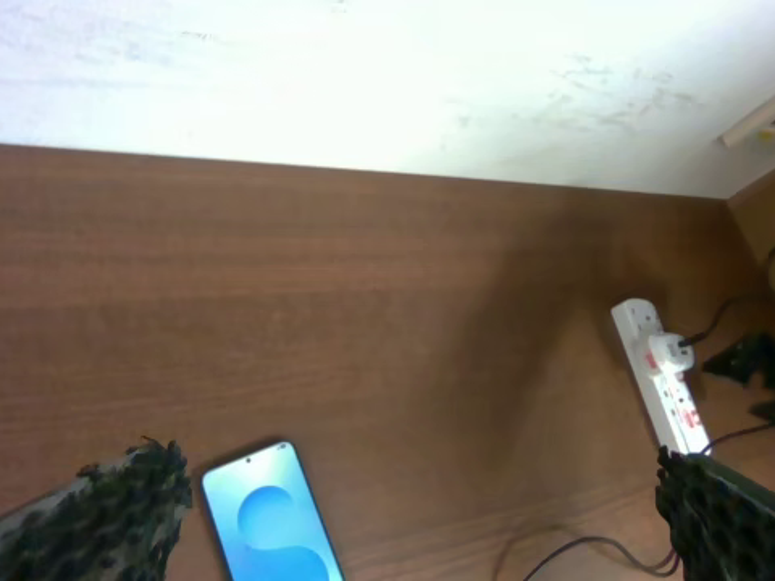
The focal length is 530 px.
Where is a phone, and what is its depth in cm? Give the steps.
Pixel: (276, 547)
Opposite edges: (221, 545), (316, 509)
Apparent span = √((316 − 221)² + (545 − 509)²) = 102 px
Actual span ≈ 7.2 cm
Depth = focal length × actual span / apparent span = 530 × 7.2 / 102 = 37.4 cm
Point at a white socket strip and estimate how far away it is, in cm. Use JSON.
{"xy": [678, 426], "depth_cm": 62.1}
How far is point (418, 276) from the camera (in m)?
0.57
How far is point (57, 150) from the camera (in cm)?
45.3
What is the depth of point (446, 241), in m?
0.61
